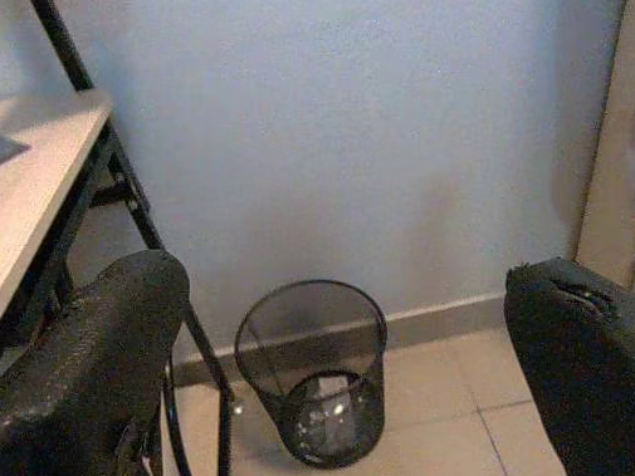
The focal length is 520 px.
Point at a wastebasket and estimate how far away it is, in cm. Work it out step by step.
Pixel: (322, 403)
Opposite edges: (311, 280), (311, 465)
Size in pixels = 465 - 280 = 185 px
Actual size ≈ 33.3 cm
Distance = focal length · actual size / size in pixels = 520 · 33.3 / 185 = 93.6 cm
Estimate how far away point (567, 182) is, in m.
0.894
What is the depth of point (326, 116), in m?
0.781
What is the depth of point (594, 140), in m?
0.845
